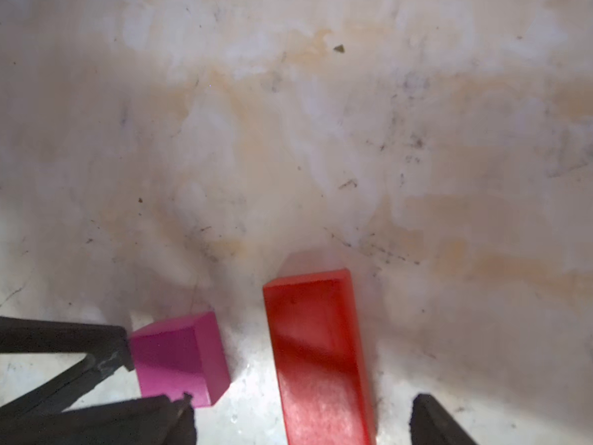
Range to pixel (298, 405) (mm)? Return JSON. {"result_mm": 114}
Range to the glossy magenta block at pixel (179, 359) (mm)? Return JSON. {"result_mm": 126}
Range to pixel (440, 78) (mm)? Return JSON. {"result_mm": 112}
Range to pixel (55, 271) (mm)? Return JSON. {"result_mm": 159}
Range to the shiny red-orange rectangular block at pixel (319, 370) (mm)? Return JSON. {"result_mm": 112}
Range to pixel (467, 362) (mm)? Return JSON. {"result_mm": 113}
